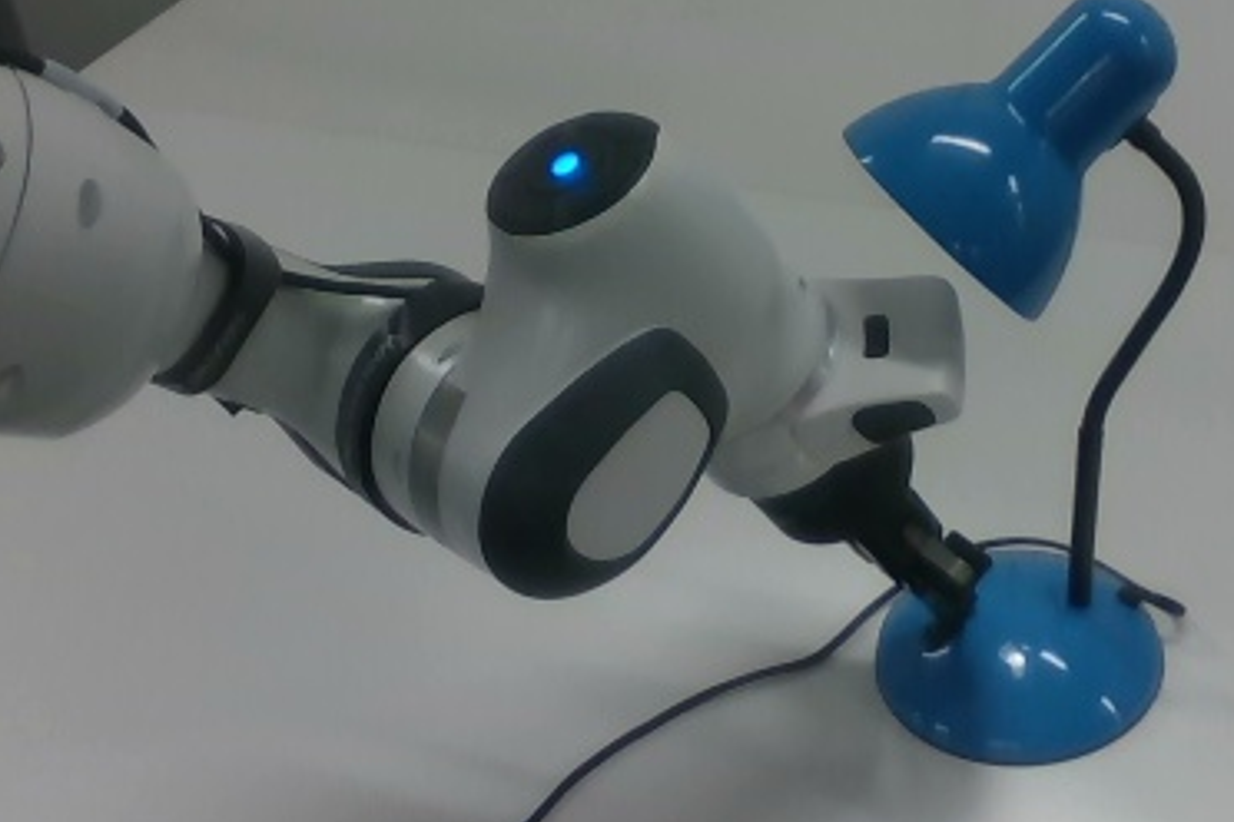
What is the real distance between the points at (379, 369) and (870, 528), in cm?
23.0
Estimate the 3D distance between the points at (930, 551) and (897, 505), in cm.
3.1
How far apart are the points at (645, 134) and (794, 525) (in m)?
0.213
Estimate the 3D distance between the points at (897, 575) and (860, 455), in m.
0.100
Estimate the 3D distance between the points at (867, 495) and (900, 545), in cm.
3.7
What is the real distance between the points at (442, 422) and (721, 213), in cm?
12.9
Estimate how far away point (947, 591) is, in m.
0.878
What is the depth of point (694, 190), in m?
0.741
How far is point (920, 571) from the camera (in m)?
0.944
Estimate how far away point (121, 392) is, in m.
0.603
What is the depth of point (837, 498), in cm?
85.1
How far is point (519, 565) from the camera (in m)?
0.734
